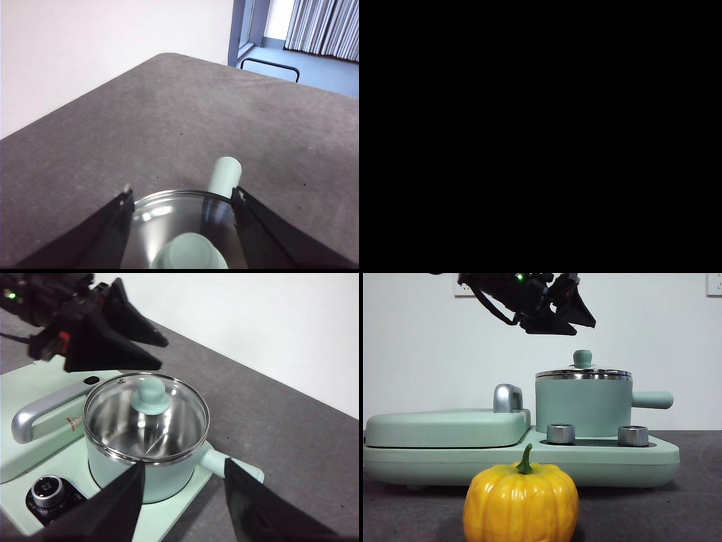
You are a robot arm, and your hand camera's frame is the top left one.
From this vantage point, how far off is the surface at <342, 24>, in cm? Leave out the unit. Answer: 246.7
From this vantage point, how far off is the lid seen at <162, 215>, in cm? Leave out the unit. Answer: 23.6
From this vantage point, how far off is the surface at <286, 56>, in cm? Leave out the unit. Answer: 270.9
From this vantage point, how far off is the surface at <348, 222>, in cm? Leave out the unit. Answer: 37.4
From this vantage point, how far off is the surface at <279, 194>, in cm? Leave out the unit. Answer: 40.9
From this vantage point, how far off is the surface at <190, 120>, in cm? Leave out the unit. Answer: 55.9
